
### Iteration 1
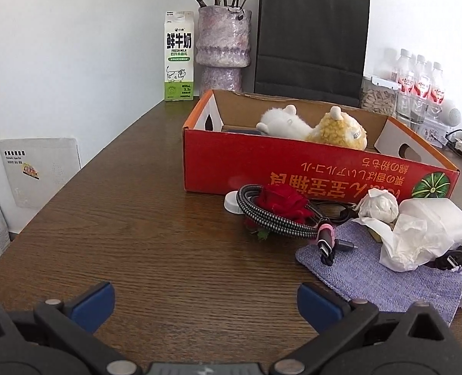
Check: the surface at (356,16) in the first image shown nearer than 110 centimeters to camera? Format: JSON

{"estimate": true}


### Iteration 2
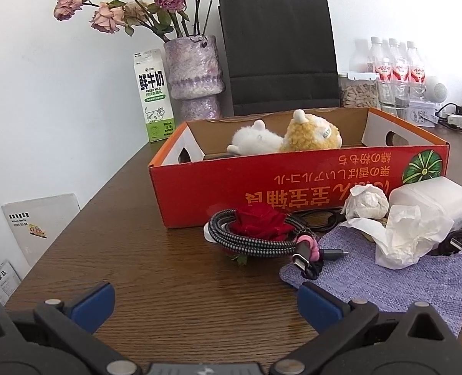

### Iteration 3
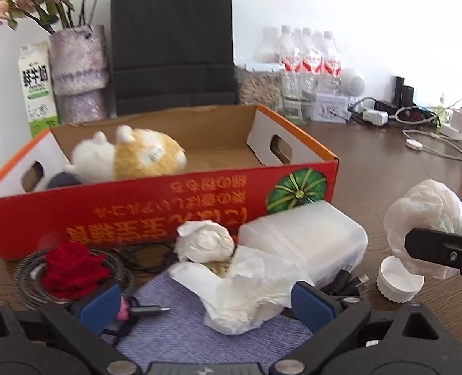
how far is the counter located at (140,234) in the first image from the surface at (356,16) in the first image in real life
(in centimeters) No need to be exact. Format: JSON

{"estimate_cm": 65}

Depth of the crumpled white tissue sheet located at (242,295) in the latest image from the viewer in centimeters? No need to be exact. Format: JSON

{"estimate_cm": 17}


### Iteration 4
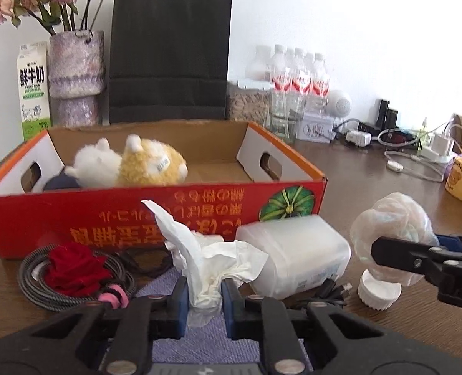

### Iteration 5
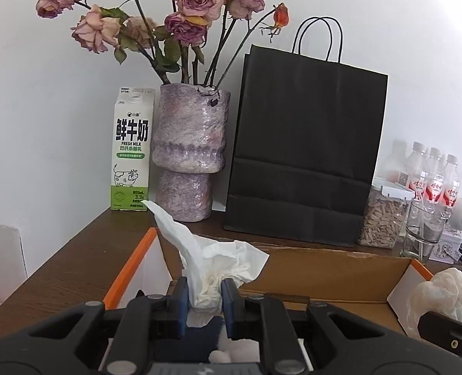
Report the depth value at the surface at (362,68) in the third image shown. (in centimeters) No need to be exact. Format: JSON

{"estimate_cm": 75}

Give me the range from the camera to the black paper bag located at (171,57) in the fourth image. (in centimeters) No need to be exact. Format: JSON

{"estimate_cm": 56}


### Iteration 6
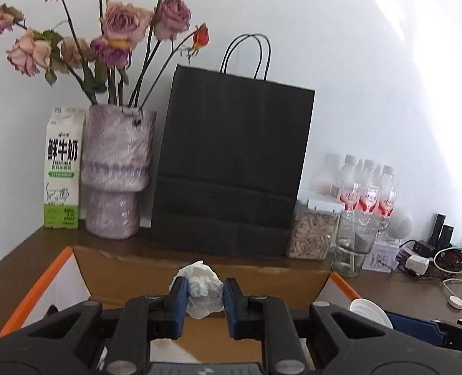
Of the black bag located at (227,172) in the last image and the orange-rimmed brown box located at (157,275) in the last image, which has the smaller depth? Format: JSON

{"estimate": "orange-rimmed brown box"}

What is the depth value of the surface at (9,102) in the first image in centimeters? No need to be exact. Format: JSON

{"estimate_cm": 81}

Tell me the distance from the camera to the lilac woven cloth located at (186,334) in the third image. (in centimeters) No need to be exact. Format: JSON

{"estimate_cm": 17}

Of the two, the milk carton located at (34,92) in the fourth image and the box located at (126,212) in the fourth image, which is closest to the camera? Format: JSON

{"estimate": "box"}

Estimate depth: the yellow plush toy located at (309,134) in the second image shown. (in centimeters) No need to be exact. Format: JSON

{"estimate_cm": 26}

